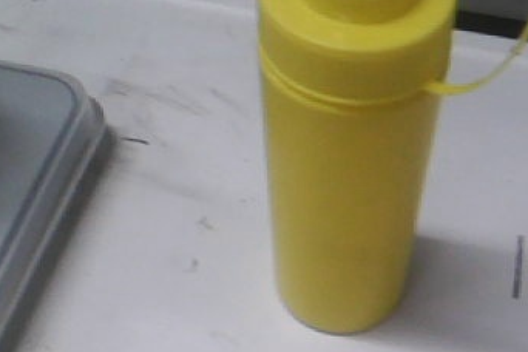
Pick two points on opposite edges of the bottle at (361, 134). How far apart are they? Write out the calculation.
Actual span ~ 5.6 cm
Endpoints: (266, 134), (433, 134)
Span in the image = 433 - 266 = 167 px
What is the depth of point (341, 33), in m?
0.214
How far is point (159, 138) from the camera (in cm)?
41.0
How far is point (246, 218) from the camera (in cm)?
38.4
